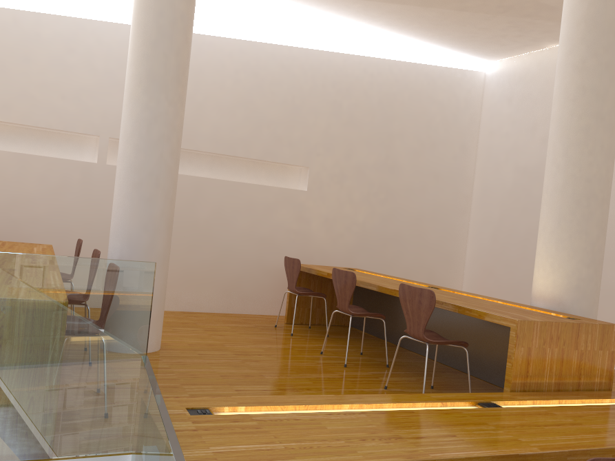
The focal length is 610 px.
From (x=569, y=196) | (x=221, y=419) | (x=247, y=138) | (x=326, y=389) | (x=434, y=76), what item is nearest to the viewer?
(x=221, y=419)

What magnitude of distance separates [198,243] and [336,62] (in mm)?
2509

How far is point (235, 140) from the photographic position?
20.8 feet

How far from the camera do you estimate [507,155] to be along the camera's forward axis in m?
7.10

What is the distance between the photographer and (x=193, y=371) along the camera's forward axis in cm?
384

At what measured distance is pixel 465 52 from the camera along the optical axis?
7209 mm

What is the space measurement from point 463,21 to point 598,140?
2.63m

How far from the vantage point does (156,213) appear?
418 cm

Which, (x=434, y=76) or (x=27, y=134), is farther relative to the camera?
(x=434, y=76)

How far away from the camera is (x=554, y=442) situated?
2437mm

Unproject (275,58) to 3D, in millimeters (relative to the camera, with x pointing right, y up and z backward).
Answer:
(-343, 1815, -6476)

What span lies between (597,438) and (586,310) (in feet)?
5.36

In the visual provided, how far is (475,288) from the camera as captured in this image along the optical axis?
24.2ft

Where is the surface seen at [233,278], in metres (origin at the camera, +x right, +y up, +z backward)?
(-0.78, -0.51, -6.40)

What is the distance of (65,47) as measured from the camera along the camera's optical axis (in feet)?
18.5

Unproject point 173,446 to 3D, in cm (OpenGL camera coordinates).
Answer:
(-34, -54, -152)

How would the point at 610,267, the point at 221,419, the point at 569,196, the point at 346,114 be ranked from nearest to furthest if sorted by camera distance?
the point at 221,419 → the point at 569,196 → the point at 610,267 → the point at 346,114

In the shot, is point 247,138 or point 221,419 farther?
point 247,138

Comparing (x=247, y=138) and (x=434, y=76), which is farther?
(x=434, y=76)

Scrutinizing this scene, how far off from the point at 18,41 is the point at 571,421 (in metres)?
5.33

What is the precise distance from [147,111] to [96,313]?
6.99ft

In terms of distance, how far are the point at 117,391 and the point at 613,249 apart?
4886mm

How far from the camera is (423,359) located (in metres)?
5.04
